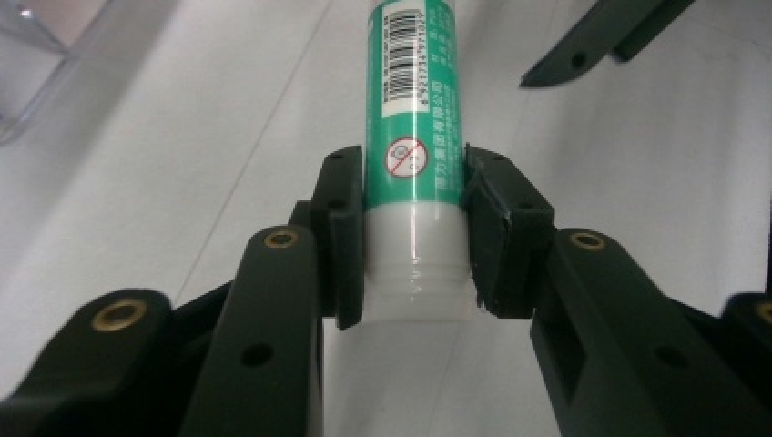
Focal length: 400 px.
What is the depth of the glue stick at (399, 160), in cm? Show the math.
Real span ≈ 2.0 cm
Opposite edges: (366, 160), (461, 160)
Apparent span = 461 - 366 = 95 px
Depth = focal length * real span / apparent span = 400 * 2.0 / 95 = 8.4 cm
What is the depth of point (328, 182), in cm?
8.1
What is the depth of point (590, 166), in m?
0.16
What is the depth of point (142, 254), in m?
0.13
